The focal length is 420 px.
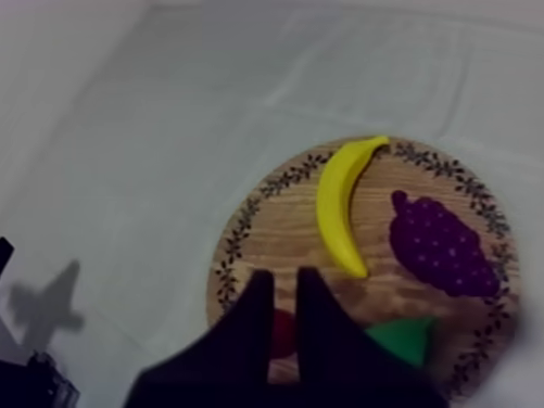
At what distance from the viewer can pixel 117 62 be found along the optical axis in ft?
2.457

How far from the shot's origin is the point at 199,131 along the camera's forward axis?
56.2 centimetres

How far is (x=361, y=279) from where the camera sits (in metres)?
0.384

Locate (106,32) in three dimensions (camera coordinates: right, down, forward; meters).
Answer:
(-0.345, -0.353, 0.773)

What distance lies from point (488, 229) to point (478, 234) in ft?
0.035

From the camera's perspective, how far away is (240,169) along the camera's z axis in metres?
0.503

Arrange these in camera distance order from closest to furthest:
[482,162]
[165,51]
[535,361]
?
1. [535,361]
2. [482,162]
3. [165,51]

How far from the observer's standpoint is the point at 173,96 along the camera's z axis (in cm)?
62.3

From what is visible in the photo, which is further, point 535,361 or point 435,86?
point 435,86

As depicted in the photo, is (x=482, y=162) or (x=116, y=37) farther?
(x=116, y=37)

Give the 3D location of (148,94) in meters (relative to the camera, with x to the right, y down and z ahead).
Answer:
(-0.203, -0.177, 0.652)

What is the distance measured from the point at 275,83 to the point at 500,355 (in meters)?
0.424

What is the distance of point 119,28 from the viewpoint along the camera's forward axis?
788 millimetres

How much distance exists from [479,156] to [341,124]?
16.2 centimetres

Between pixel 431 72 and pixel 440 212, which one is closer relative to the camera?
pixel 440 212

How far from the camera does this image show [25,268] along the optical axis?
0.589 metres

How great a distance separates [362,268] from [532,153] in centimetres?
21.2

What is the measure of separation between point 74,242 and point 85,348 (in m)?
0.163

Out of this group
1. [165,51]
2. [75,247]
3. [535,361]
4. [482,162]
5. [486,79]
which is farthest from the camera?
[165,51]

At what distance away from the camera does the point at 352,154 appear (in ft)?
1.369

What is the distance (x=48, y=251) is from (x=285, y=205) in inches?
15.24

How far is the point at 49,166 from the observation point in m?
0.681

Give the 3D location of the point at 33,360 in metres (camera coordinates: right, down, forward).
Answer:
(-0.326, 0.209, 0.477)
